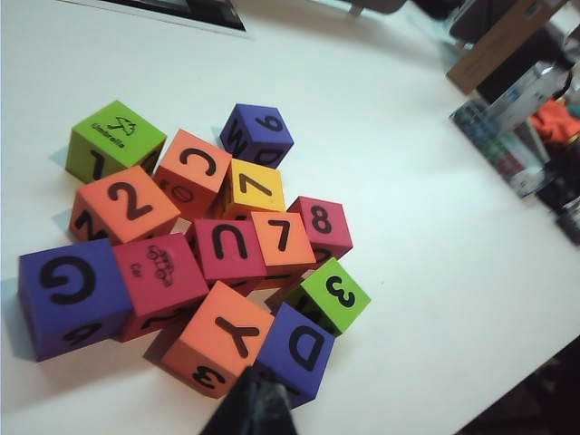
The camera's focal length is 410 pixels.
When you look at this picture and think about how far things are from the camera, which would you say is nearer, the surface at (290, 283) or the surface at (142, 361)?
The nearer one is the surface at (142, 361).

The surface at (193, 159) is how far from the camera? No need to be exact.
34 cm, roughly.

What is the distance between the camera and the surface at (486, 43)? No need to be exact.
88 cm or so.

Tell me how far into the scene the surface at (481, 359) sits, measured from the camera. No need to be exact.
Roughly 45 cm from the viewpoint.

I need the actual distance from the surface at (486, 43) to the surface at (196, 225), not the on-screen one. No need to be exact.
83 cm

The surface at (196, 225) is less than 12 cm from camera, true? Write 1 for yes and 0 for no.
0

